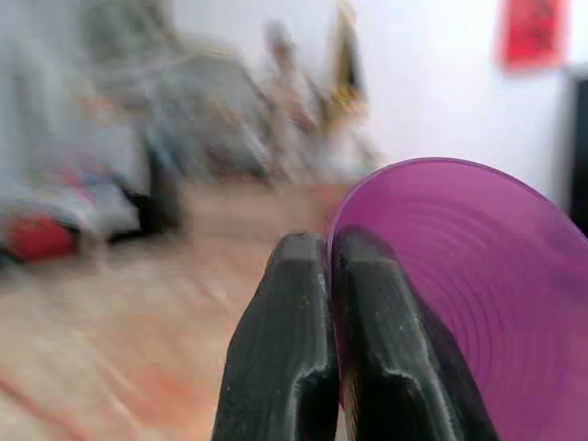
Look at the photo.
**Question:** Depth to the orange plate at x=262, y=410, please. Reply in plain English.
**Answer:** I can't see the orange plate here.

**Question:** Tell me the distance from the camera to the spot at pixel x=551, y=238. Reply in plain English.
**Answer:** From where the picture was taken, the spot at pixel x=551, y=238 is about 110 mm away.

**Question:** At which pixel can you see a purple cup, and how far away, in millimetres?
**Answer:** x=465, y=309, 131 mm

